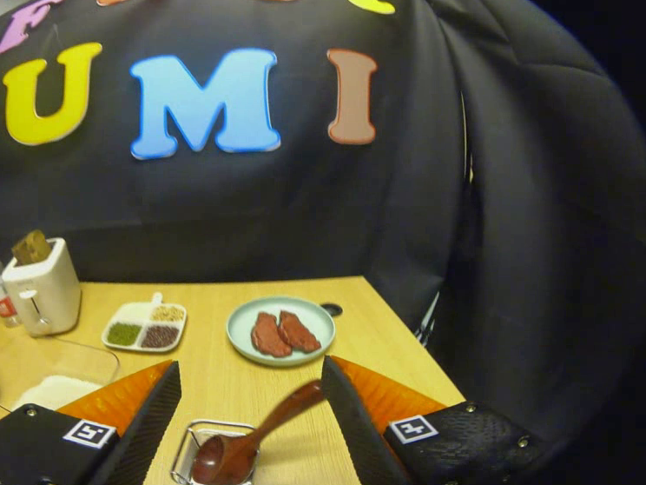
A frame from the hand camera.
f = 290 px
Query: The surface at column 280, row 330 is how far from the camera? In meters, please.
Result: 0.447 m
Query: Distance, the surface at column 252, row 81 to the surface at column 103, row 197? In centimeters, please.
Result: 47.1 cm
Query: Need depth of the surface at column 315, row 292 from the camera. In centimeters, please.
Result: 63.2 cm
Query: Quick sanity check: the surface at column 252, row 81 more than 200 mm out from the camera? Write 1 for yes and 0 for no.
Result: 1
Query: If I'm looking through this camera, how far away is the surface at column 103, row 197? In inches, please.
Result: 19.1 in
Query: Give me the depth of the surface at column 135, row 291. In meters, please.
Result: 0.543 m
